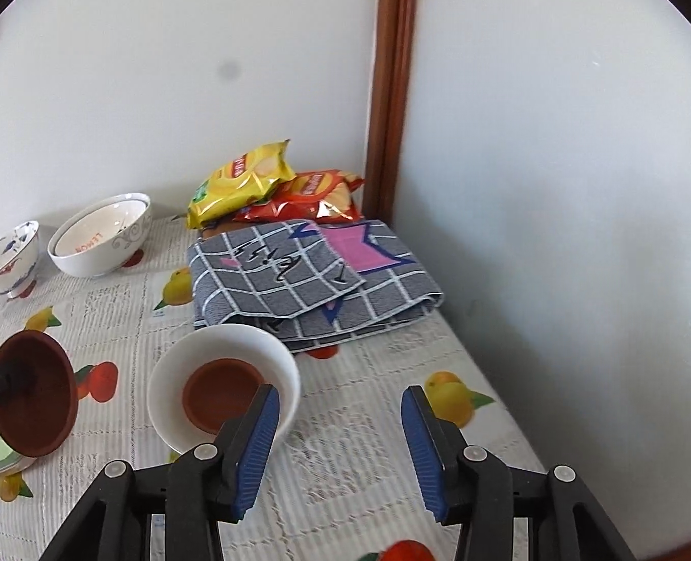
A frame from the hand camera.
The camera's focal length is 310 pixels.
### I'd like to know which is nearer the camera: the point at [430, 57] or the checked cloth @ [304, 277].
The checked cloth @ [304, 277]

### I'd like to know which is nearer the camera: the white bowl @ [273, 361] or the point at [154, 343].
The white bowl @ [273, 361]

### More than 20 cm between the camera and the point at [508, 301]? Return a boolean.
True

